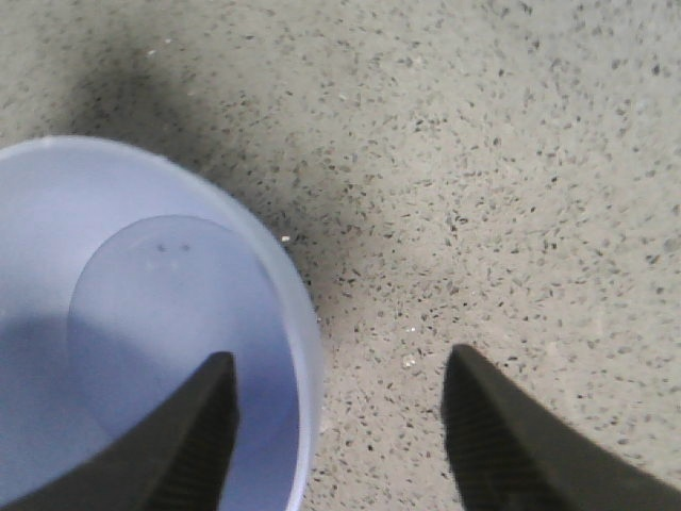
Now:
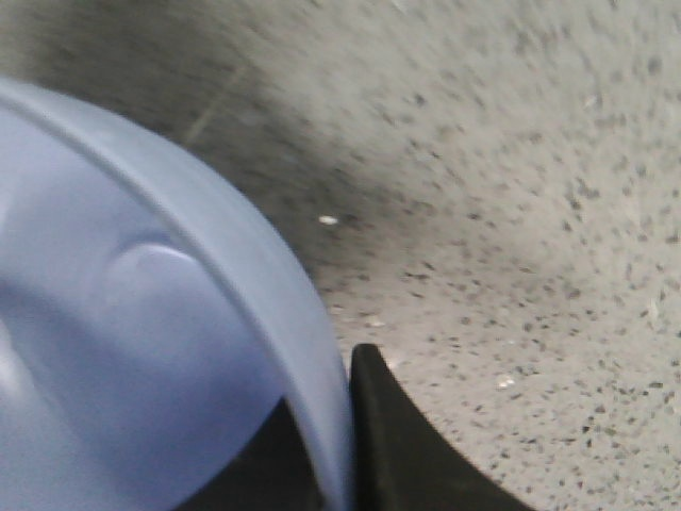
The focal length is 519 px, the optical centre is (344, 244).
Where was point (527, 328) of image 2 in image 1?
[423, 318]
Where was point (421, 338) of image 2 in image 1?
[349, 329]
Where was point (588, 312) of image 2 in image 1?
[464, 304]
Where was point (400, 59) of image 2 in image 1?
[341, 128]
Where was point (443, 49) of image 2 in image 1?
[368, 124]
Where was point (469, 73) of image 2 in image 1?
[385, 140]
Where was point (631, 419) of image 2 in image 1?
hidden
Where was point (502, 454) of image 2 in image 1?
[408, 424]
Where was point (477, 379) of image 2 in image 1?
[388, 361]
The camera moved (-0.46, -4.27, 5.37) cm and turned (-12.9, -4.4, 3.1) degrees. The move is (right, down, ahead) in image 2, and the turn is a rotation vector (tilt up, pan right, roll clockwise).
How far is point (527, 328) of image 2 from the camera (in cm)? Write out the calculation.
Match in image 1: (423, 318)
Lens distortion: small
With the camera's turn undone = (423, 318) rotated by (12.9, 4.4, -3.1) degrees = (465, 195)
Parallax in y = 195 - 328 = -133 px
Pixels from centre = 195 - 244 = -49 px
Depth = (focal length * move down - pixels from centre * move ahead) / parallax = (519 * (-4.27) - (-49) * 5.37) / (-133) = (-2216.13 - (-263.13)) / (-133) = -1953 / (-133) = 14.7 cm
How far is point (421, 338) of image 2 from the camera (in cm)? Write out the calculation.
Match in image 1: (349, 329)
Lens distortion: small
With the camera's turn undone = (349, 329) rotated by (12.9, 4.4, -3.1) degrees = (390, 210)
Parallax in y = 210 - 338 = -128 px
Pixels from centre = 210 - 244 = -34 px
Depth = (focal length * move down - pixels from centre * move ahead) / parallax = (519 * (-4.27) - (-34) * 5.37) / (-128) = (-2216.13 - (-182.58)) / (-128) = -2033.55 / (-128) = 15.9 cm
